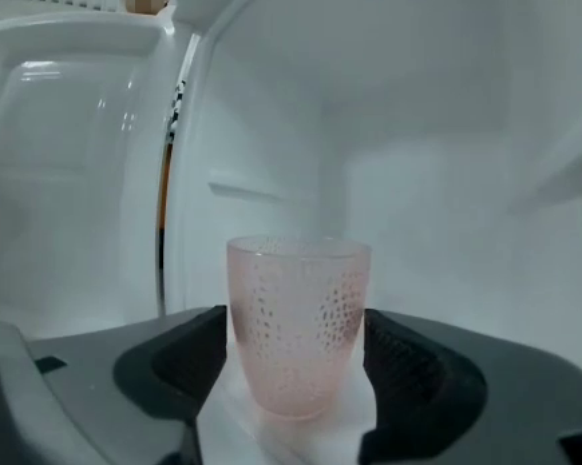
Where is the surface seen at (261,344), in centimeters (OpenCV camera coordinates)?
(-1.3, 5.0, 8.6)

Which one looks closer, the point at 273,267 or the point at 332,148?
the point at 273,267

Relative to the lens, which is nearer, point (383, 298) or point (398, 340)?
point (398, 340)

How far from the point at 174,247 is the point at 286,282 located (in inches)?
4.64

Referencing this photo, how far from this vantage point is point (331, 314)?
0.083m

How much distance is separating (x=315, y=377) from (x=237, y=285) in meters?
0.058

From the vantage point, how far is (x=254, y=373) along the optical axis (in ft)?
0.298

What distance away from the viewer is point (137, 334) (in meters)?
0.056

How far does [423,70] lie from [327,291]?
0.753 ft

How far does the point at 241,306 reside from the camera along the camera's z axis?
87 mm

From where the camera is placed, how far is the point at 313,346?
8.4cm

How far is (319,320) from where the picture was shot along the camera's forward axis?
82 millimetres

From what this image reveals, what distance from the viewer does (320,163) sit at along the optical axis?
23.9cm

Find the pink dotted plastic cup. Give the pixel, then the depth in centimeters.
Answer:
(296, 321), 8.0 centimeters

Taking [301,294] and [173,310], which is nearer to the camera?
[301,294]

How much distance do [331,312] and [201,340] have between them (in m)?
0.053

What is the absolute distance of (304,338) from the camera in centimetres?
8.2

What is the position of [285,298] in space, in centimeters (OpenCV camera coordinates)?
(-0.2, 2.6, 7.9)
